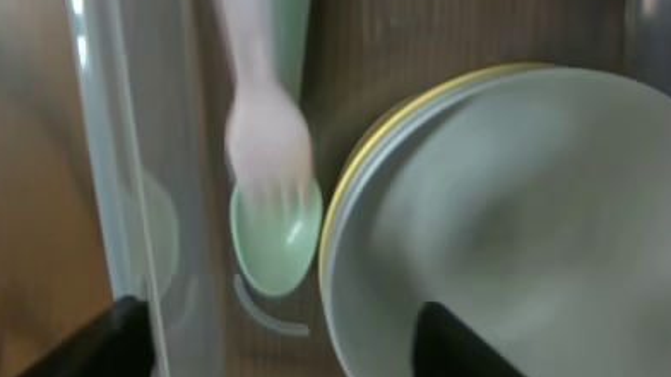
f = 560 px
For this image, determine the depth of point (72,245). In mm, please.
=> 206 millimeters
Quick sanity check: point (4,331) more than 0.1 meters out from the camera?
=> yes
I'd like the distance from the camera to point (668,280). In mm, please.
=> 174 millimeters
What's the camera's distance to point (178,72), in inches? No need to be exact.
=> 8 inches
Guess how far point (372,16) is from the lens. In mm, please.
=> 199 millimeters
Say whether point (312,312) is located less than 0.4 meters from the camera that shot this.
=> yes
